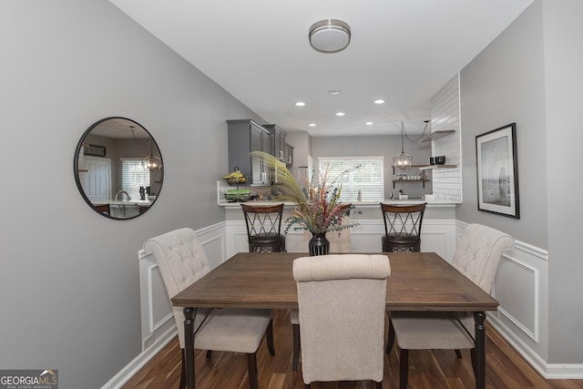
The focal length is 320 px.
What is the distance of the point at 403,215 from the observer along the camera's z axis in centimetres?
374

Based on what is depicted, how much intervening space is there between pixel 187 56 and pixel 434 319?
117 inches

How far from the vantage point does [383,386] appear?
2.05 meters

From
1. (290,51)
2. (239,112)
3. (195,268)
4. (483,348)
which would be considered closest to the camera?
(483,348)

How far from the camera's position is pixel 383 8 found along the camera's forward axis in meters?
2.26

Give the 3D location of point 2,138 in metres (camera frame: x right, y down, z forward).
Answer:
(-1.31, -0.26, 1.44)

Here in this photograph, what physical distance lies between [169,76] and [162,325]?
7.05 ft

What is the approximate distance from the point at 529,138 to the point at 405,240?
1401mm

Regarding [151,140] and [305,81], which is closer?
[151,140]

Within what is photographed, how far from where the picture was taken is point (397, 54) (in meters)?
3.06

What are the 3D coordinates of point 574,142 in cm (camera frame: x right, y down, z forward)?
(184, -34, 208)

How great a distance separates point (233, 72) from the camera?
3.50 meters

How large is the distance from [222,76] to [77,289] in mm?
2642

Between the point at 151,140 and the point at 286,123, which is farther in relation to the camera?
the point at 286,123

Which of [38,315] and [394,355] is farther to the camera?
[394,355]

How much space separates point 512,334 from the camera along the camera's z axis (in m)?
2.55

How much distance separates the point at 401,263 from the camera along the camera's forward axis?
2232mm

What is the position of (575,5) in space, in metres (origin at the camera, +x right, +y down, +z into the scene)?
(1.82, -1.22, 2.05)

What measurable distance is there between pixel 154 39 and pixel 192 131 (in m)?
0.90

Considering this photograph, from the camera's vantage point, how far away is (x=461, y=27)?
8.37ft

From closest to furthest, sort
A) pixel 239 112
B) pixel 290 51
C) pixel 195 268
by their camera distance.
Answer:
pixel 195 268, pixel 290 51, pixel 239 112

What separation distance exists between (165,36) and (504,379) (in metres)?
3.55

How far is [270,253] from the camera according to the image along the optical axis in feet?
8.59
